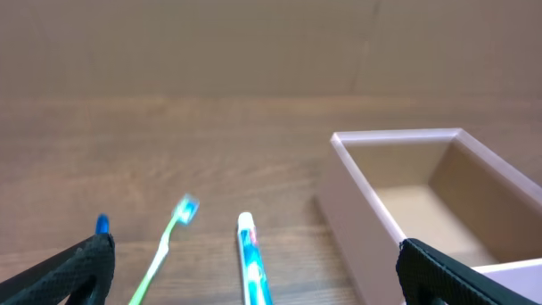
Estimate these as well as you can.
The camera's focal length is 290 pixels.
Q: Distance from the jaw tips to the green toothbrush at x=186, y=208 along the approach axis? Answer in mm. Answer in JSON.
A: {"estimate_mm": 220}
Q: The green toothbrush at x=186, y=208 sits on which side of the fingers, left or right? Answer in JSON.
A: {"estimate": "left"}
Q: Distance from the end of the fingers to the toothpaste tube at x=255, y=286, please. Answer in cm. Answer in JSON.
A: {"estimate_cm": 21.2}
